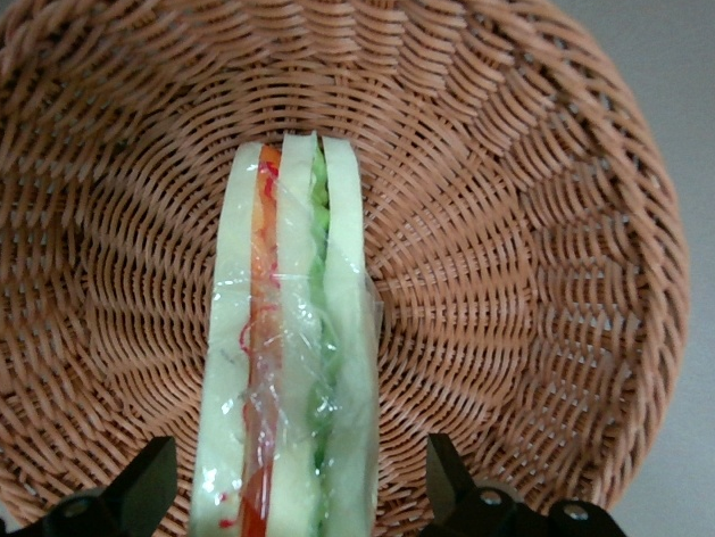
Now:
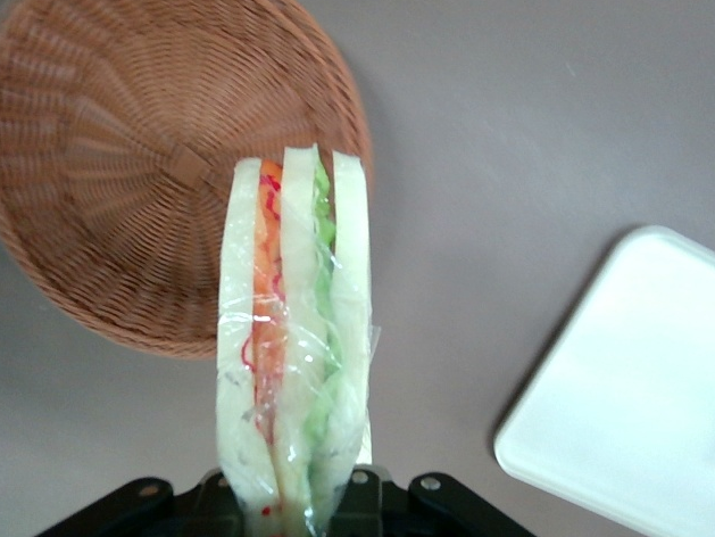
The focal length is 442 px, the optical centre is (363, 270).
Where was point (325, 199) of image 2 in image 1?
moved
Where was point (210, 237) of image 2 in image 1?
hidden
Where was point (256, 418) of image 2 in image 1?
moved
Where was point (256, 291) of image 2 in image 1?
moved
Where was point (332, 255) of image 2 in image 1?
moved
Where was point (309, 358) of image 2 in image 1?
moved
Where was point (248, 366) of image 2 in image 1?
moved
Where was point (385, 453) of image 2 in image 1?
out of view
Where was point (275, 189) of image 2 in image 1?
moved
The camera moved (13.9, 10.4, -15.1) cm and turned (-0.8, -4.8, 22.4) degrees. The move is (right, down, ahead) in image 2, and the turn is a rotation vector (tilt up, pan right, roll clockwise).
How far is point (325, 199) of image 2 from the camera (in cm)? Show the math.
In image 1: it moved, so can't triangulate
Estimated depth: about 12.4 cm
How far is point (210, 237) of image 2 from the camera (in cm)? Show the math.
In image 1: hidden, so can't triangulate
Estimated depth: about 37.2 cm
